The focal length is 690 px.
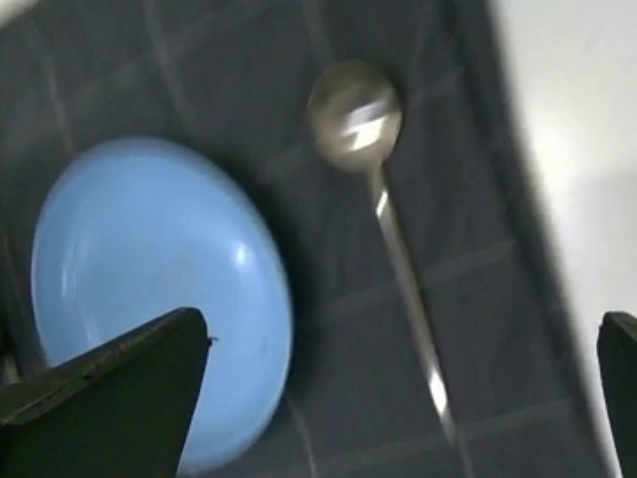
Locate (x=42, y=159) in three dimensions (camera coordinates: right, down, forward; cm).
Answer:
(-18.2, -5.4, 49.4)

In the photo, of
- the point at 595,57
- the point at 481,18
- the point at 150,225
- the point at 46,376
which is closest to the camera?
the point at 46,376

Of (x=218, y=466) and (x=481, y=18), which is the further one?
(x=218, y=466)

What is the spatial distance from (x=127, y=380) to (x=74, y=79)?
0.395 m

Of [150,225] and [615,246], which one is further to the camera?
[150,225]

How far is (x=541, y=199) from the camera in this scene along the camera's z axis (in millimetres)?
339

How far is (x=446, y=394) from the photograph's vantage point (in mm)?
378

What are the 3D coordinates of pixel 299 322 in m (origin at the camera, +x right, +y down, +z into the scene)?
(-0.010, 0.050, 0.418)

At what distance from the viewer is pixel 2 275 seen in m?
0.533

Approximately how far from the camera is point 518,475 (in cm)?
36.4

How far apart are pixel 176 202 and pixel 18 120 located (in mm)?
140

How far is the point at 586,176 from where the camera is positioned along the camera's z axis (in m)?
0.326

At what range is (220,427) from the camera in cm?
45.1

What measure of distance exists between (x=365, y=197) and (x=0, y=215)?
0.936ft

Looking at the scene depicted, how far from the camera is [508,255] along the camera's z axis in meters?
0.346

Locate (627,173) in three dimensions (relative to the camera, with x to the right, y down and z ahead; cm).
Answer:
(15.0, -3.2, 31.6)

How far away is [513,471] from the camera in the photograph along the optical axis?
36.5cm

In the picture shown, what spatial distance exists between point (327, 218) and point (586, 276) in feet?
0.485

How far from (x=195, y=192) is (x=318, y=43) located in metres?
0.119

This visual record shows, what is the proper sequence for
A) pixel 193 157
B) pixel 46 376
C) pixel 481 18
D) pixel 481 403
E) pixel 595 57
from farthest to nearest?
1. pixel 193 157
2. pixel 481 403
3. pixel 481 18
4. pixel 595 57
5. pixel 46 376

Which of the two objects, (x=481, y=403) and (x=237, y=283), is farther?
(x=237, y=283)

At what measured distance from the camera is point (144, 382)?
0.125 m
